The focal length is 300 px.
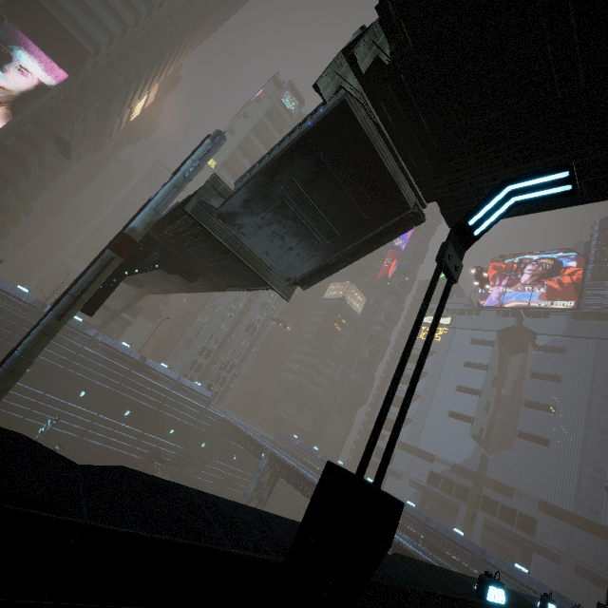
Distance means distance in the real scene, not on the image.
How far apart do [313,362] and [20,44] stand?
261ft

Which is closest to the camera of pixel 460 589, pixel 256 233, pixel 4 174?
pixel 460 589

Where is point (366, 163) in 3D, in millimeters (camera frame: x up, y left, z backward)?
(4480, -1989, -9719)

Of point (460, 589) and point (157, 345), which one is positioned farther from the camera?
point (157, 345)

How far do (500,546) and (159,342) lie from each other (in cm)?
7592

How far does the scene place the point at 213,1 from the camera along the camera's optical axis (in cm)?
5975

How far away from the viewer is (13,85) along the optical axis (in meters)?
53.4

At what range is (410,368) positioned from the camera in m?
77.6

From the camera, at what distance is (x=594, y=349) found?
55.5 m

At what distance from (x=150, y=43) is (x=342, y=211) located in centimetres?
6561

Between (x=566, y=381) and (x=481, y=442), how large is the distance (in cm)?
2046

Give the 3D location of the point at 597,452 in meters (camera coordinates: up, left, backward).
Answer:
(-23.25, -45.82, -47.53)

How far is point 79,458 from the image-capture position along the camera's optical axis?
35812 millimetres

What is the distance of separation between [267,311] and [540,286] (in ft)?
202

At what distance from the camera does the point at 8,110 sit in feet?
174

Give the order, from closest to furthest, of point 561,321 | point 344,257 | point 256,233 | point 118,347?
point 256,233 < point 344,257 < point 118,347 < point 561,321

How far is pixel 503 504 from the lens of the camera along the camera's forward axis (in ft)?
168

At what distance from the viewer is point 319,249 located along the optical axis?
12086 mm

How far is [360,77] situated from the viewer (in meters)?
8.48

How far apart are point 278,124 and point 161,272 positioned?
64711mm

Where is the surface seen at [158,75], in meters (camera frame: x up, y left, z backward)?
(44.98, 28.71, -59.84)

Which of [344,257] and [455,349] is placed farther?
[455,349]

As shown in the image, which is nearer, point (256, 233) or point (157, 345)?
point (256, 233)
